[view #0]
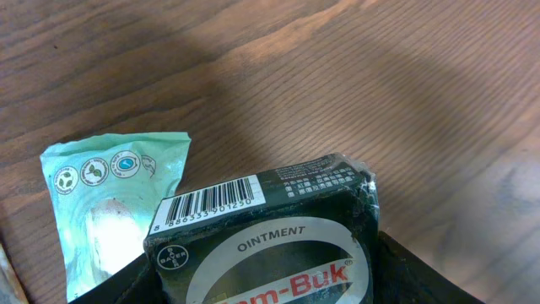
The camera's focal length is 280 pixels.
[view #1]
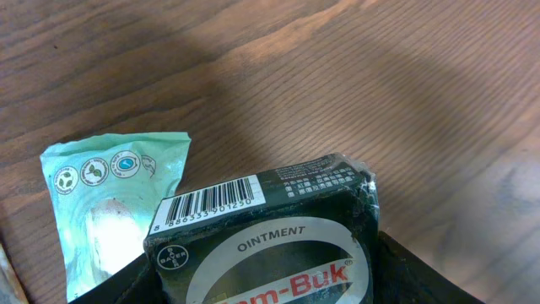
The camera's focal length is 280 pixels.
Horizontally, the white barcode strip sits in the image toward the left.
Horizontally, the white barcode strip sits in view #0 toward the left.
